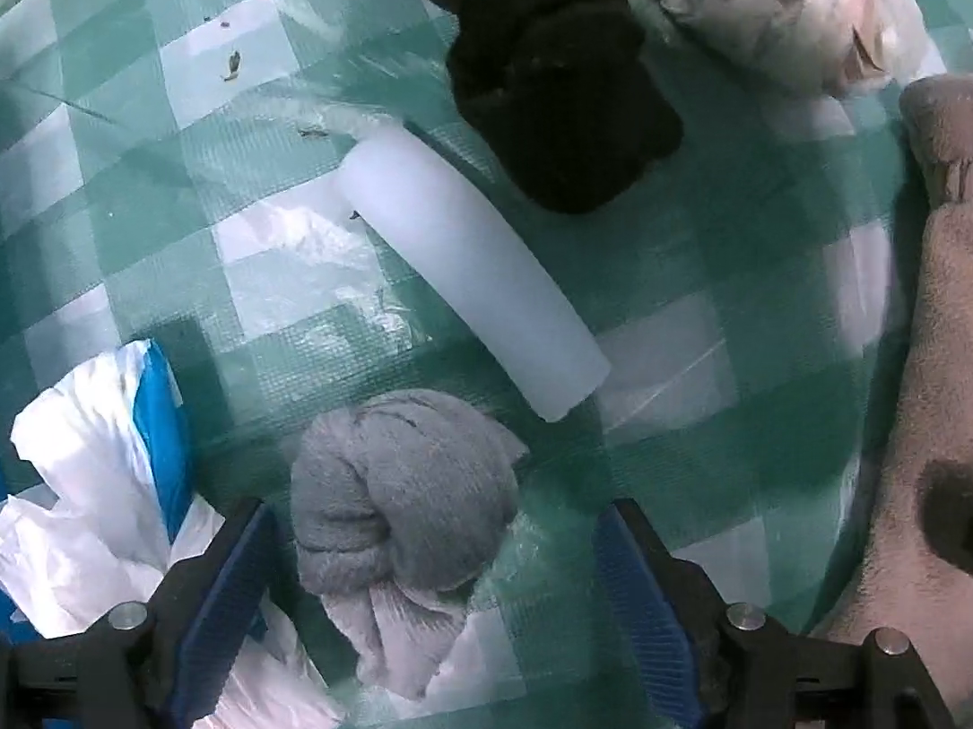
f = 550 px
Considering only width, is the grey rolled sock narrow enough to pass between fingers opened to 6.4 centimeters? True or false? true
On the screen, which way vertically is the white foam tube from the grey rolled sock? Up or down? up
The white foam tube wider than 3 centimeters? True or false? false
